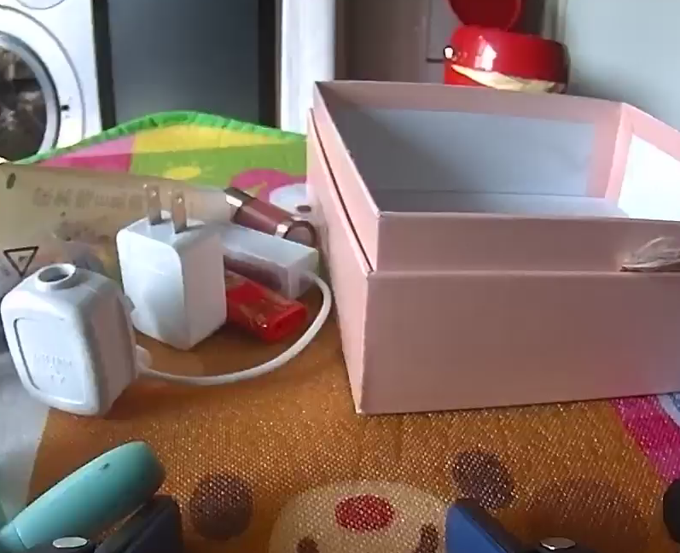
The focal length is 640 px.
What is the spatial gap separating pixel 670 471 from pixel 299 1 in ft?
3.642

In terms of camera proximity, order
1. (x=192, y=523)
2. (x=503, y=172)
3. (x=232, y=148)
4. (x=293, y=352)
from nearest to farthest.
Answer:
1. (x=192, y=523)
2. (x=293, y=352)
3. (x=503, y=172)
4. (x=232, y=148)

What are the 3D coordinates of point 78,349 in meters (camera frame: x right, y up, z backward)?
(-0.078, -0.020, -0.178)

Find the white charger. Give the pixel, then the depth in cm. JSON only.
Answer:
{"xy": [172, 276], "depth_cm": 21.6}

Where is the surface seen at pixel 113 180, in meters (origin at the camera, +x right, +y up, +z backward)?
(-0.092, 0.041, -0.249)

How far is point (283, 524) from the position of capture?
162 millimetres

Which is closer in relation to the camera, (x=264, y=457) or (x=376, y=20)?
(x=264, y=457)

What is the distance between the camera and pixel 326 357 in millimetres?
232

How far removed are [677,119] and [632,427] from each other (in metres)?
1.604

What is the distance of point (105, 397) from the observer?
18.8cm

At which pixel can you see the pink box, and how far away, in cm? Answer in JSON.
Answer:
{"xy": [582, 328], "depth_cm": 19.7}

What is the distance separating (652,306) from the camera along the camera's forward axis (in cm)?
19.7

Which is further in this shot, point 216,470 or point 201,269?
point 201,269

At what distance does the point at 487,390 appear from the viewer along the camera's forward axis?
0.670 ft

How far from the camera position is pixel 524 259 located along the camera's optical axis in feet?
0.604

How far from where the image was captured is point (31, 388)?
7.68 inches

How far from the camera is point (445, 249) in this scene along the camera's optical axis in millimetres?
180

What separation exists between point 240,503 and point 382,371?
60 mm

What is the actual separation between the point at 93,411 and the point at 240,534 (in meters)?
0.067
